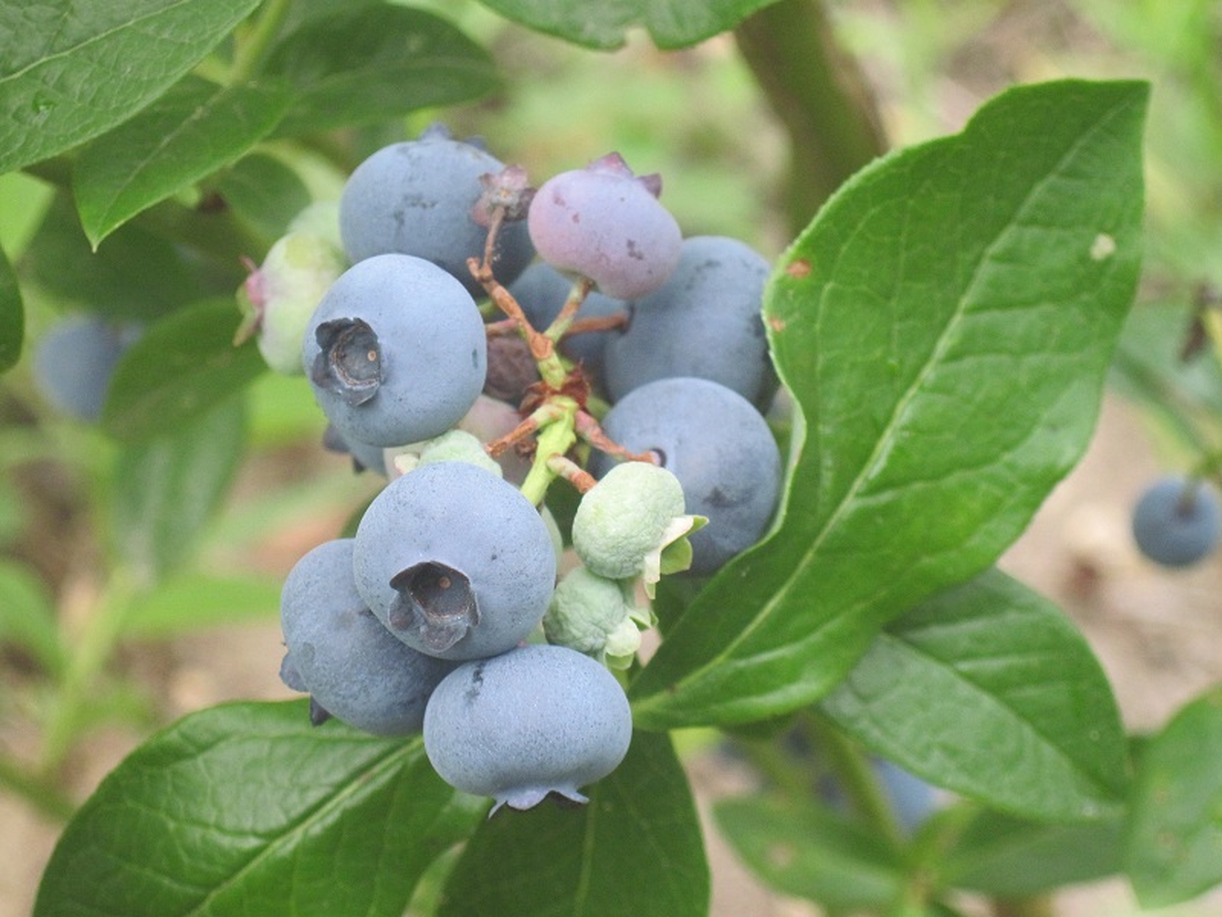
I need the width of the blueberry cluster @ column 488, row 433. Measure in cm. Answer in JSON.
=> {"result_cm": 3.4}
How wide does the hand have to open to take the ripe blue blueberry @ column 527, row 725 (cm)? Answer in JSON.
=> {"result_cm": 1.5}
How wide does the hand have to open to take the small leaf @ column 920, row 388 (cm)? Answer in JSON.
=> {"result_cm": 3.0}
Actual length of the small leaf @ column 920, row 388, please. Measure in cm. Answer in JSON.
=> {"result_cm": 6.4}
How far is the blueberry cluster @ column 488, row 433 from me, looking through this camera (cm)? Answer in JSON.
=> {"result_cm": 16.1}
